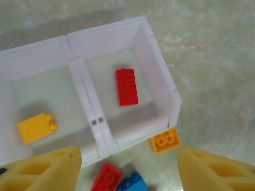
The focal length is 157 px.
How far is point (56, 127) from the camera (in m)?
0.245
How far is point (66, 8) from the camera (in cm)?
29.9
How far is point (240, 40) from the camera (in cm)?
36.2
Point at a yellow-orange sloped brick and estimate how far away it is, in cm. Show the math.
Position in the image: (36, 126)
Edge pixels: (33, 116), (42, 137)
Size in the image = √((42 - 33)² + (137 - 116)²) = 23 px
Physical size ≈ 3.2 cm
Distance = focal length × physical size / size in the image = 157 × 3.2 / 23 = 21.8 cm
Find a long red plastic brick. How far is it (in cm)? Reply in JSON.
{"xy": [126, 87], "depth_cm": 26.9}
